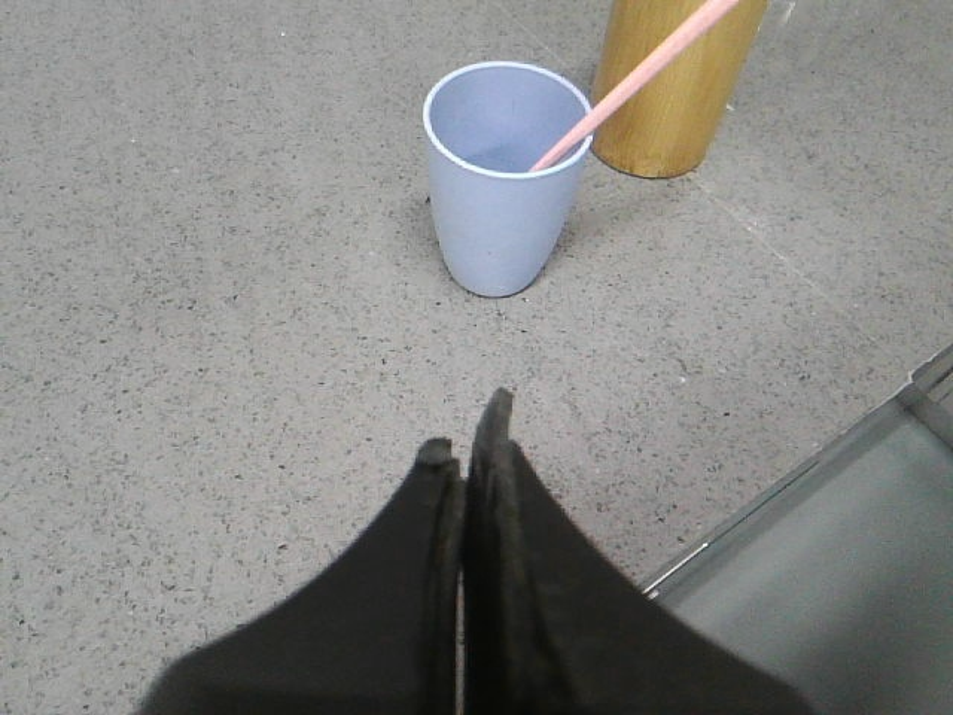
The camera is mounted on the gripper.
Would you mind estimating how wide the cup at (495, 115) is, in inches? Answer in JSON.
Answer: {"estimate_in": 2.7}
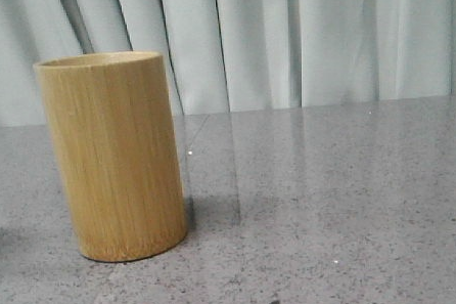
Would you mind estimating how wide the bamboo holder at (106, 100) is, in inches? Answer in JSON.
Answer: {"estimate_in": 2.9}
